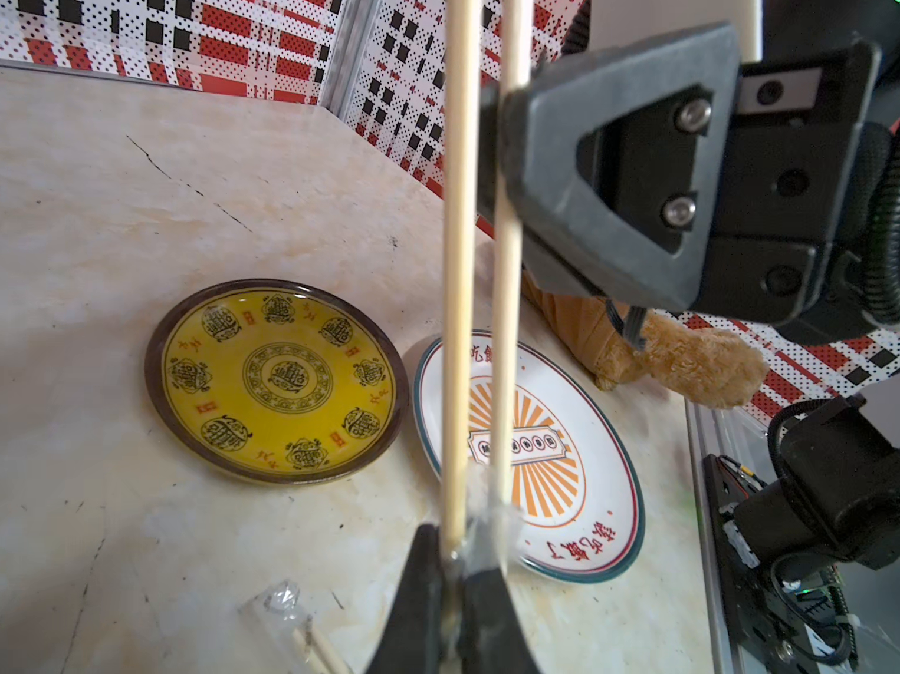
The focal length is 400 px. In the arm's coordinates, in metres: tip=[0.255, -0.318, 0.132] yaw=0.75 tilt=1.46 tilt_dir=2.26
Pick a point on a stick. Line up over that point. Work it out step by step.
Stick: at (460, 159)
Going straight down, the gripper lands at: (449, 544)
Error right in the picture ~ -0.035 m, after correcting for the viewing angle (in raw pixels, the point is right of the landing spot)
Error up in the picture ~ 0.009 m
Picture right, in the arm's axes = (cos(yaw), sin(yaw)) = (cos(0.75), sin(0.75)) = (0.732, 0.682)
Picture up, in the arm's axes = (-sin(yaw), cos(yaw)) = (-0.682, 0.732)
Move = error right * picture right + error up * picture up = -0.035 * (0.732, 0.682) + 0.009 * (-0.682, 0.732) = (-0.032, -0.017) m
New position = tip + move = (0.255, -0.318) + (-0.032, -0.017) = (0.223, -0.335) m
Distance to move = sqrt((-0.032)**2 + (-0.017)**2) = 0.036 m
Already lined up (within 0.02 m)? 0.036 >= 0.02, so no
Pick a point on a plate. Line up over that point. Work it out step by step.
Plate: at (275, 373)
Going straight down, the gripper lands at: (449, 544)
Error right in the picture ~ -0.065 m
Error up in the picture ~ 0.140 m
Picture right, in the arm's axes = (cos(yaw), sin(yaw)) = (cos(0.75), sin(0.75)) = (0.732, 0.682)
Picture up, in the arm's axes = (-sin(yaw), cos(yaw)) = (-0.682, 0.732)
Move = error right * picture right + error up * picture up = -0.065 * (0.732, 0.682) + 0.140 * (-0.682, 0.732) = (-0.143, 0.058) m
New position = tip + move = (0.255, -0.318) + (-0.143, 0.058) = (0.112, -0.260) m
Distance to move = sqrt((-0.143)**2 + 0.058**2) = 0.154 m
Already lined up (within 0.02 m)? 0.154 >= 0.02, so no
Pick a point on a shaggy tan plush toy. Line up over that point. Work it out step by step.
Shaggy tan plush toy: at (703, 363)
Going straight down, the gripper lands at: (449, 544)
Error right in the picture ~ 0.275 m
Error up in the picture ~ 0.230 m
Picture right, in the arm's axes = (cos(yaw), sin(yaw)) = (cos(0.75), sin(0.75)) = (0.732, 0.682)
Picture up, in the arm's axes = (-sin(yaw), cos(yaw)) = (-0.682, 0.732)
Move = error right * picture right + error up * picture up = 0.275 * (0.732, 0.682) + 0.230 * (-0.682, 0.732) = (0.044, 0.356) m
New position = tip + move = (0.255, -0.318) + (0.044, 0.356) = (0.299, 0.038) m
Distance to move = sqrt(0.044**2 + 0.356**2) = 0.359 m
Already lined up (within 0.02 m)? 0.359 >= 0.02, so no
